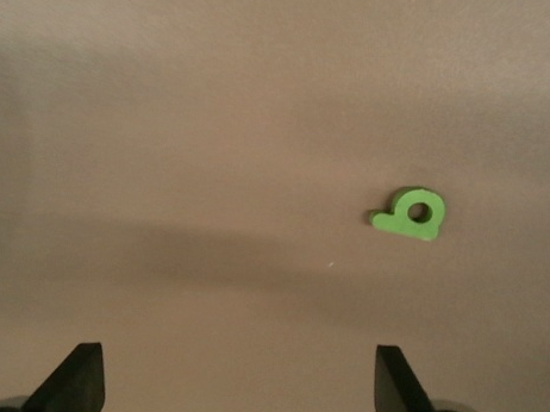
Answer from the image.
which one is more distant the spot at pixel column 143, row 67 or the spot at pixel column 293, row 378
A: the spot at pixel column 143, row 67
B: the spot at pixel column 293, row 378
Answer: B
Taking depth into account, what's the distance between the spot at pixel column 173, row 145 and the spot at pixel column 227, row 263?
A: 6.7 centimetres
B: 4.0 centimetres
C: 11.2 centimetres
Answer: A
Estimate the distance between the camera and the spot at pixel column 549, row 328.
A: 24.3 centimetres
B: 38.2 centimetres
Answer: A
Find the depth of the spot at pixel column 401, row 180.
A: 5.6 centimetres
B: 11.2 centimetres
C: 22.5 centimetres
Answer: C
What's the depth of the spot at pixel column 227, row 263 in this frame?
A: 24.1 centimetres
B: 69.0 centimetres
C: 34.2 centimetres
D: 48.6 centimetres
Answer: A
